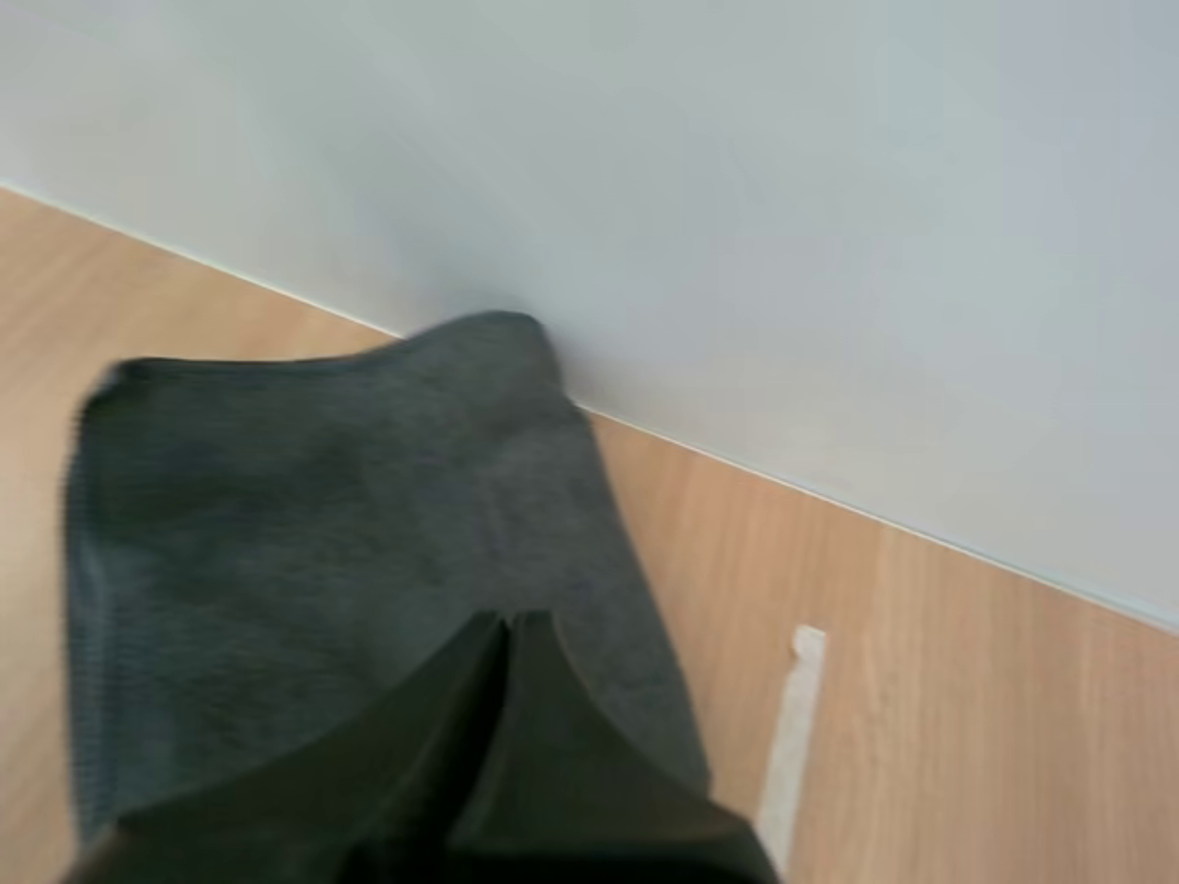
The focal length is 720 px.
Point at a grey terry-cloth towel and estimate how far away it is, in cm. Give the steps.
Position in the image: (288, 529)
Opposite edges: (68, 594), (628, 547)
Span in the image = sqrt((628 - 68)^2 + (594 - 547)^2) = 562 px
Actual span: about 18.5 cm
Depth = focal length * actual span / span in the image = 720 * 18.5 / 562 = 23.7 cm
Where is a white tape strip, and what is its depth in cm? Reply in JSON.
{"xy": [800, 695], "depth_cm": 25.5}
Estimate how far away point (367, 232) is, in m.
0.286
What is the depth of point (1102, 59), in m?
0.150
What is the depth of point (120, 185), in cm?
32.8
